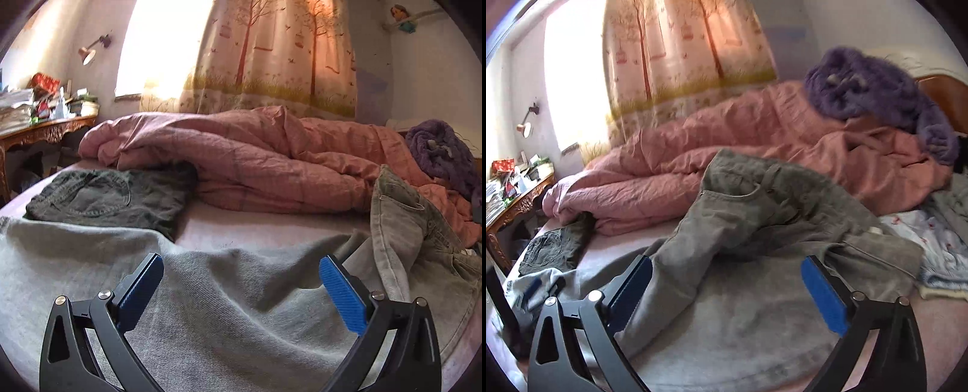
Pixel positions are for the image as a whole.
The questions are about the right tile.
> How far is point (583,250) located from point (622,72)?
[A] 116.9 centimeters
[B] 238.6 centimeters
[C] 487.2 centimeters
A
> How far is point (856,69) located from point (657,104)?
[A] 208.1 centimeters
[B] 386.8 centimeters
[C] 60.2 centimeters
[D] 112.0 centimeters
D
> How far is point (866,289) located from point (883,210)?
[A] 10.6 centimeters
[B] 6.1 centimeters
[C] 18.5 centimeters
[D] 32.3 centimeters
C
